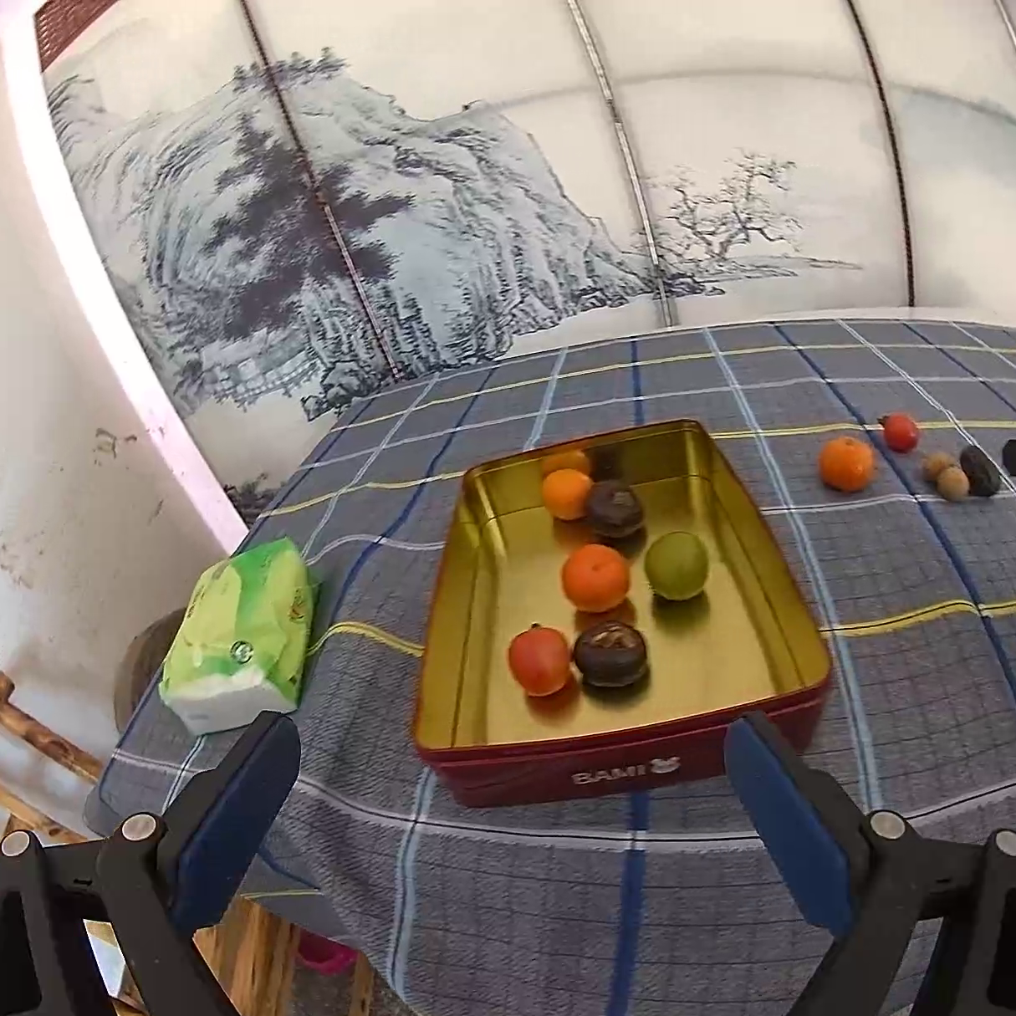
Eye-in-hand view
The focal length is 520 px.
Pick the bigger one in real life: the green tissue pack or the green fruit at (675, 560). The green tissue pack
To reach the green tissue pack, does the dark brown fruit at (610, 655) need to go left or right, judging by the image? Left
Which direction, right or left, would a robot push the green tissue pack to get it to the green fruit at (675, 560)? Right
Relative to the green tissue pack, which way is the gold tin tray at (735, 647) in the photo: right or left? Right
